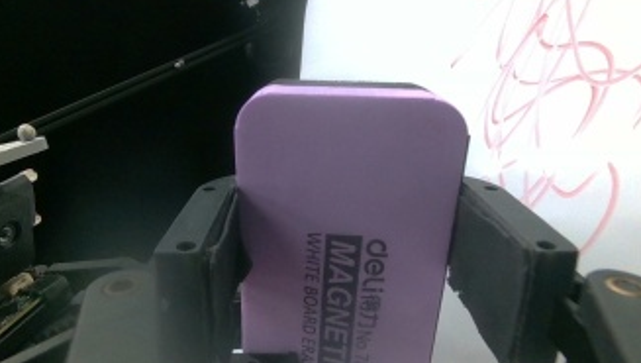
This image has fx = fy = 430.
### I need to know which is nearer the camera, the eraser at pixel (x=347, y=203) or the spot at (x=212, y=261).
spot at (x=212, y=261)

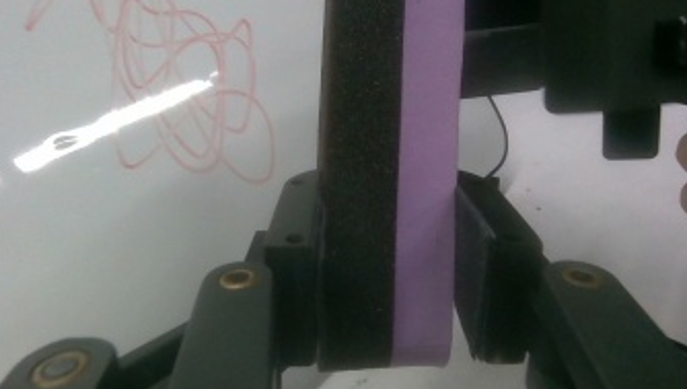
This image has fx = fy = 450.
### I need to know which is nearer the camera, the spot at (x=480, y=167) or the spot at (x=412, y=52).
spot at (x=412, y=52)

